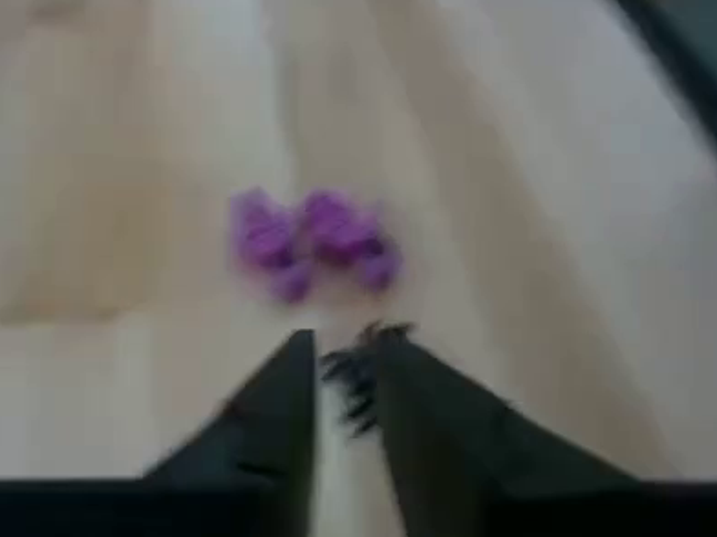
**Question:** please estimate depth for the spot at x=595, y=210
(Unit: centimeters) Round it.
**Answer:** Roughly 19 centimeters

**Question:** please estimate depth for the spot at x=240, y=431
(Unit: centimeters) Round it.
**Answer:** Roughly 7 centimeters

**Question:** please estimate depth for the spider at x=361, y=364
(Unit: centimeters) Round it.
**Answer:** Roughly 16 centimeters

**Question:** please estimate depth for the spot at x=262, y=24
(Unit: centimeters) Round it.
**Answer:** Roughly 23 centimeters

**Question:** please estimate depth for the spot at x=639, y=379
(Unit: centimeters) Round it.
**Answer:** Roughly 16 centimeters

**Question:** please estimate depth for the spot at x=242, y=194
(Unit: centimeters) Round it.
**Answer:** Roughly 18 centimeters

